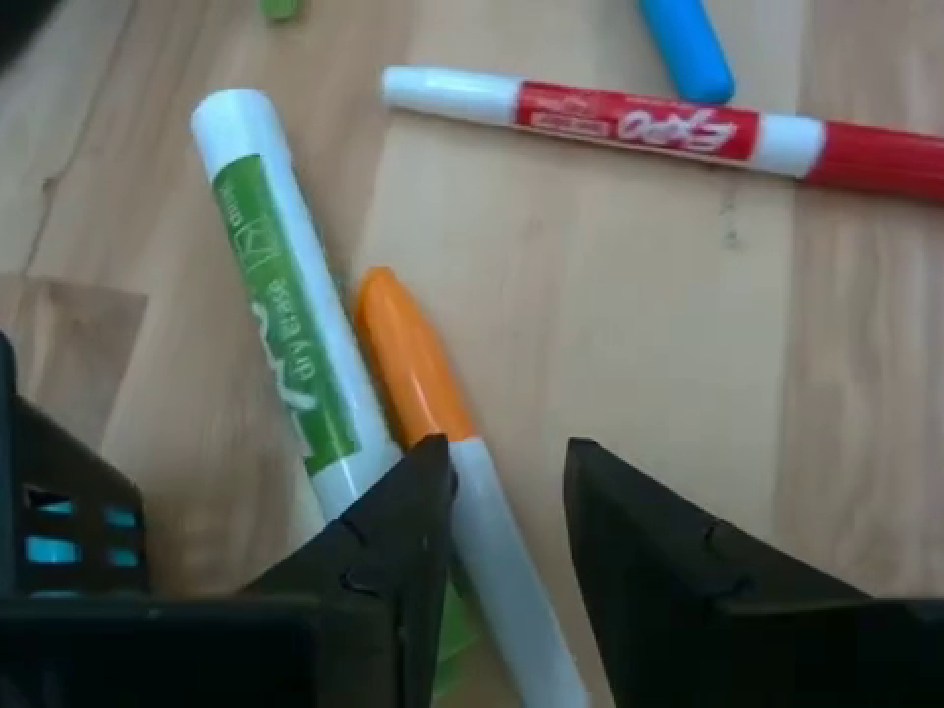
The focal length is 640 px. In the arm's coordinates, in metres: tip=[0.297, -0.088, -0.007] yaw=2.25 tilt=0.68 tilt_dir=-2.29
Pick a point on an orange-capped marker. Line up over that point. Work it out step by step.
Orange-capped marker: pixel (410, 372)
Going straight down, the gripper lands at: (512, 475)
Offset right in the image ≈ -0.017 m
Offset up in the image ≈ 0.017 m
Image right, in the arm's axes = (cos(yaw), sin(yaw)) = (cos(2.25), sin(2.25)) = (-0.628, 0.778)
Image up, in the arm's axes = (-sin(yaw), cos(yaw)) = (-0.778, -0.628)
Move = offset right × image right + offset up × image up = -0.017 × (-0.628, 0.778) + 0.017 × (-0.778, -0.628) = (-0.003, -0.024) m
New position = tip + move = (0.297, -0.088) + (-0.003, -0.024) = (0.294, -0.112) m
Distance to move = √((-0.003)² + (-0.024)²) = 0.024 m
Lined up before the move (within 0.02 m)? 0.024 ≥ 0.02, so no
